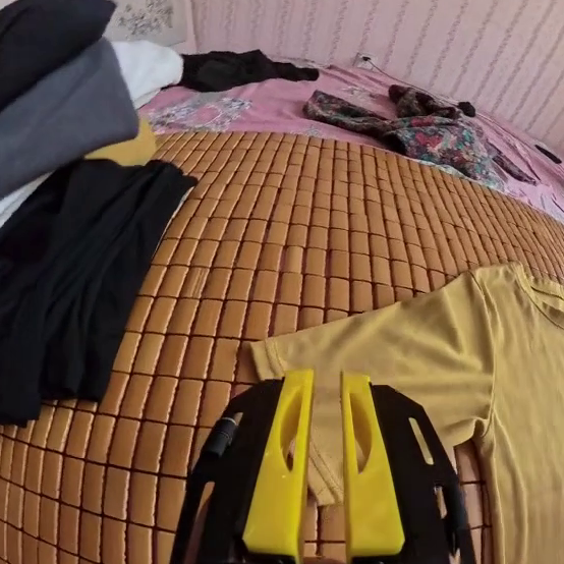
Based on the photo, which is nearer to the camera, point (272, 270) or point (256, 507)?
point (256, 507)

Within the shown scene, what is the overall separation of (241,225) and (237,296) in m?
0.108

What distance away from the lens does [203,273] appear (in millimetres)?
308

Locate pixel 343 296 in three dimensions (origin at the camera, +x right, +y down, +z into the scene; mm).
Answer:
(62, 14, 289)

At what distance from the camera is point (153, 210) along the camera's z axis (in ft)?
1.040

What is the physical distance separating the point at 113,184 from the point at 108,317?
12.2cm

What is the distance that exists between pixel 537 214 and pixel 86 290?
0.822 meters

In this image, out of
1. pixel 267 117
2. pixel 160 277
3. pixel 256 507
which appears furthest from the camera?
pixel 267 117

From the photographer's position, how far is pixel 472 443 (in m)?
0.191

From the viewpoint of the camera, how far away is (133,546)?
140 millimetres

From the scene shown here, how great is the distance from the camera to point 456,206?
45.2cm

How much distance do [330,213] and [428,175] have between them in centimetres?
27.6

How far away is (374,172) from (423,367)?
35.7 centimetres

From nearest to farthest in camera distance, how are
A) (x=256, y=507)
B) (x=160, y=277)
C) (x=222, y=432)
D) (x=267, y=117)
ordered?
(x=256, y=507), (x=222, y=432), (x=160, y=277), (x=267, y=117)

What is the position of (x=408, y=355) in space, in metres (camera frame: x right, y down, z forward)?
(0.120, 0.066, 0.248)

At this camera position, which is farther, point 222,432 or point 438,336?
point 438,336

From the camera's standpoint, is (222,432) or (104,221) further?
(104,221)

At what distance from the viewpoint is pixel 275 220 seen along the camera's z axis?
1.197 ft

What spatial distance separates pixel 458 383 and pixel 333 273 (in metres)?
0.173

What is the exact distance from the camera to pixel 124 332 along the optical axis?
0.859 feet

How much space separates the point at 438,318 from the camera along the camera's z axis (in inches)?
10.86

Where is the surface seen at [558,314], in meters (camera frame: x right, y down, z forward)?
(0.401, 0.015, 0.296)

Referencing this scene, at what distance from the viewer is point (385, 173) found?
480mm
